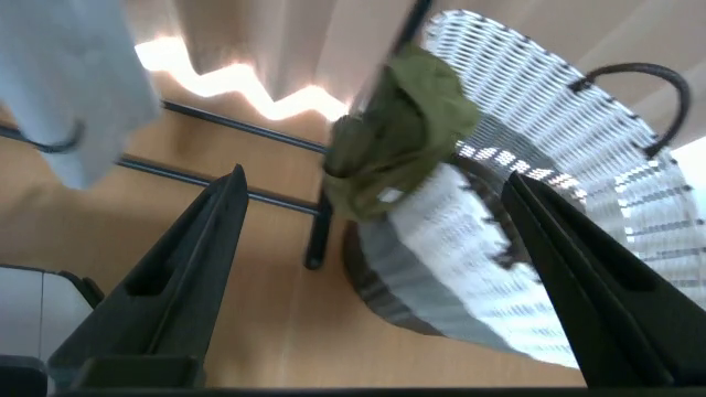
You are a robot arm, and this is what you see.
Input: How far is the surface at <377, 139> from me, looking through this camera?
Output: About 0.383 m.
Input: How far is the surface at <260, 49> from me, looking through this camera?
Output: About 0.771 m.
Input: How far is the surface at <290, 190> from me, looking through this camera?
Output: About 0.793 m.
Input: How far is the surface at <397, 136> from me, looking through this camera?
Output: About 0.358 m.
